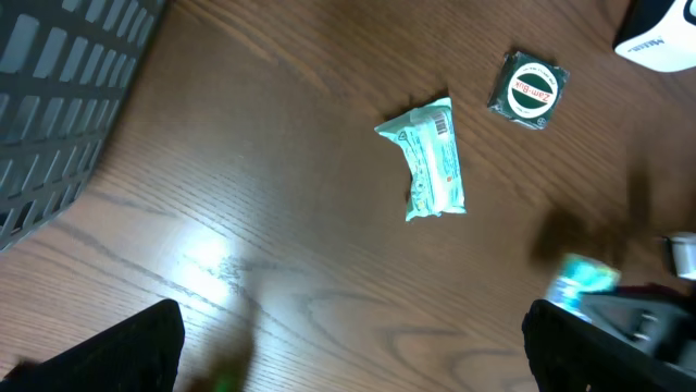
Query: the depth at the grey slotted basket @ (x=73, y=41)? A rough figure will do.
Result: 199 mm
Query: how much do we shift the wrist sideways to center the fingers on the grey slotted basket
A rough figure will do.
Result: Left by 158 mm
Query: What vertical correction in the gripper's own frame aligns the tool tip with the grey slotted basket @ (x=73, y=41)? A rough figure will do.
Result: Up by 64 mm
